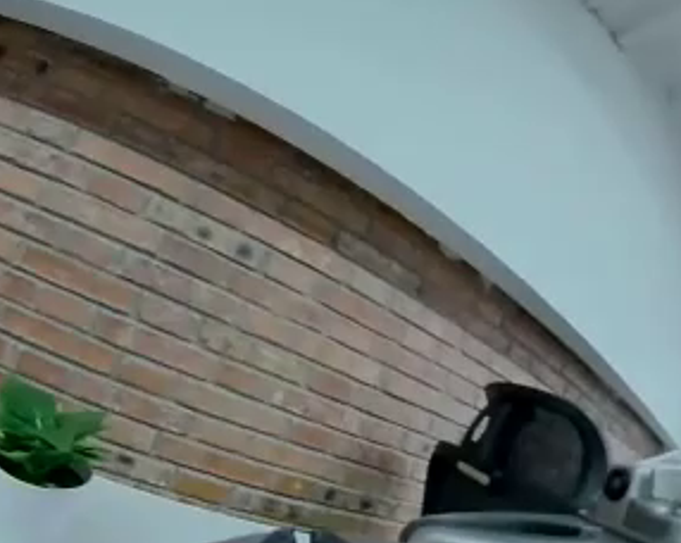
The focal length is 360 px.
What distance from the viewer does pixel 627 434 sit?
4.509 feet

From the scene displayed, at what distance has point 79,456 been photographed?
0.257m

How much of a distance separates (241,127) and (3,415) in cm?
65.9

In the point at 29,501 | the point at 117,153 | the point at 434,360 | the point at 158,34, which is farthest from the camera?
the point at 434,360

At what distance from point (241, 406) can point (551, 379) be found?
40.16 inches

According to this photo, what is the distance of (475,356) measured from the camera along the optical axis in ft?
3.102

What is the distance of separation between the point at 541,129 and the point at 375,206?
56.4 cm

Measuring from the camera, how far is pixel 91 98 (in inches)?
23.73

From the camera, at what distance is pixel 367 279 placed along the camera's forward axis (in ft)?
2.673

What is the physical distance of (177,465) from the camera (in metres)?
0.586

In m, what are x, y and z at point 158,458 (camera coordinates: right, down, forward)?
(-0.352, 0.351, 0.573)

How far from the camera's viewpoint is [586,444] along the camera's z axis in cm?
44.0

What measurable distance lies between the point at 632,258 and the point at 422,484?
1128 mm

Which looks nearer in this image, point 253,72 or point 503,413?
point 503,413

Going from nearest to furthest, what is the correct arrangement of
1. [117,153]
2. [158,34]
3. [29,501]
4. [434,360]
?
[29,501] < [158,34] < [117,153] < [434,360]

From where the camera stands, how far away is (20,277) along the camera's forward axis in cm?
51.2

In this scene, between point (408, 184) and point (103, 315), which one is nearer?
point (103, 315)

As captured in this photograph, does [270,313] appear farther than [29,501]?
Yes

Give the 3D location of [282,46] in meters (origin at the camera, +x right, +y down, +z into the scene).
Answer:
(-0.098, -0.421, 0.636)

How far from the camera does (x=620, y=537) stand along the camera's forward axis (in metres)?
0.125

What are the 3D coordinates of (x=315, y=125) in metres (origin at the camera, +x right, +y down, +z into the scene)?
(-0.041, -0.264, 0.644)

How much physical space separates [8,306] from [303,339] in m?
0.580

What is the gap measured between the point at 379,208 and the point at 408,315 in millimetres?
260
